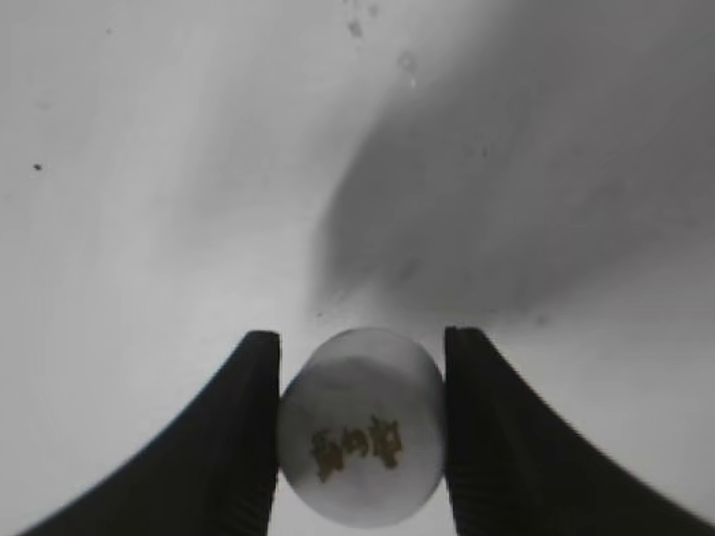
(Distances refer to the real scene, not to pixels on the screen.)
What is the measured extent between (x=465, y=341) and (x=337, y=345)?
2.2cm

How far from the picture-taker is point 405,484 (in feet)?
0.360

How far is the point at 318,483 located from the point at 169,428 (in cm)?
3.4

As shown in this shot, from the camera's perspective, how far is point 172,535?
0.213 feet

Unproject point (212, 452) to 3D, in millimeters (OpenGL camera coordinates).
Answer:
(-17, -22, -81)

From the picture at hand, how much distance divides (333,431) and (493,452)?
1.32 inches

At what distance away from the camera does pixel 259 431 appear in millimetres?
98

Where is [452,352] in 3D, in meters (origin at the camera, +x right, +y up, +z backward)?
(0.015, -0.014, -0.109)

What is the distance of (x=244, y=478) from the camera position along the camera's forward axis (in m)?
0.088

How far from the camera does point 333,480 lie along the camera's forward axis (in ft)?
0.365

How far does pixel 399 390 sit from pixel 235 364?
0.088 ft

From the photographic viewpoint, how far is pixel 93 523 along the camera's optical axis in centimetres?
6.8

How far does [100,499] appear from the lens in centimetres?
7.2

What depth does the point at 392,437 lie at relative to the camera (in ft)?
0.360

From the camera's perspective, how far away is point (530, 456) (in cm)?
7.9

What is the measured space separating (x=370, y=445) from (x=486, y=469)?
2.7 centimetres

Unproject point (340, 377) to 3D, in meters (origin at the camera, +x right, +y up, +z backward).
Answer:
(-0.003, -0.018, -0.111)
